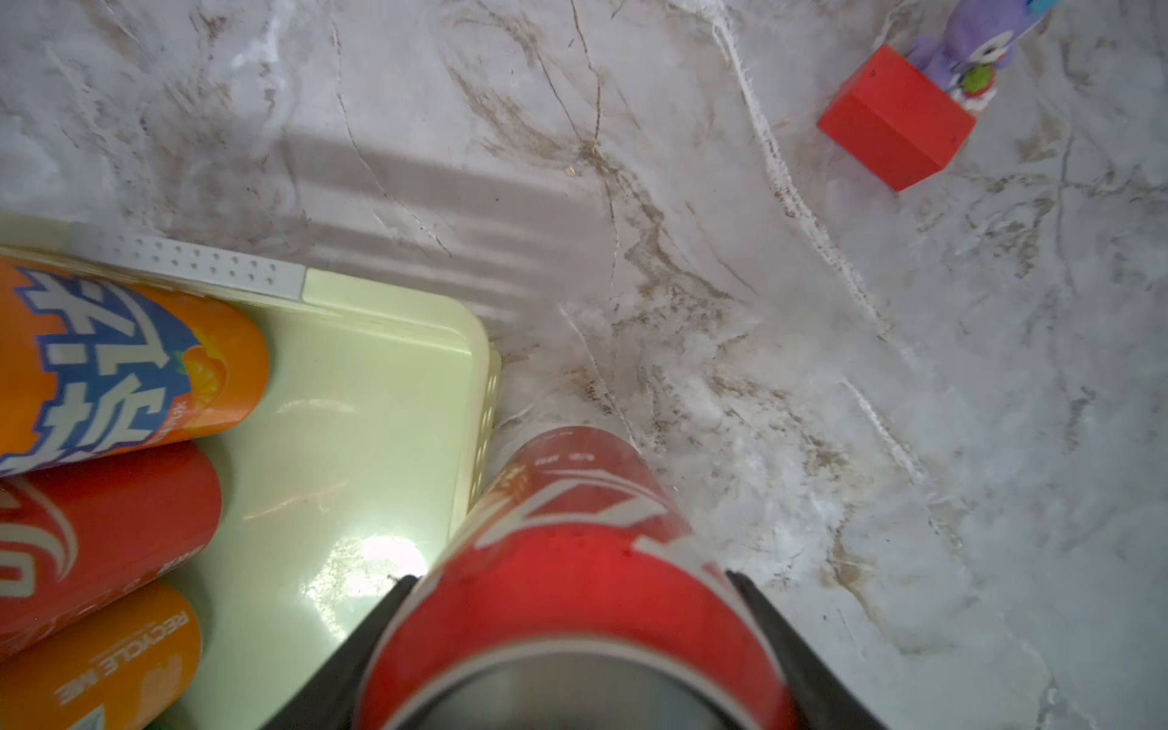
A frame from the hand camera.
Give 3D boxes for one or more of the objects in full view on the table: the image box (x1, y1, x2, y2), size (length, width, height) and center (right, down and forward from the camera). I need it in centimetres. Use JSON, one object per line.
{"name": "red block", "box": [818, 45, 976, 192], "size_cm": [5.9, 3.3, 3.0], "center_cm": [15.4, -11.4, 21.3]}

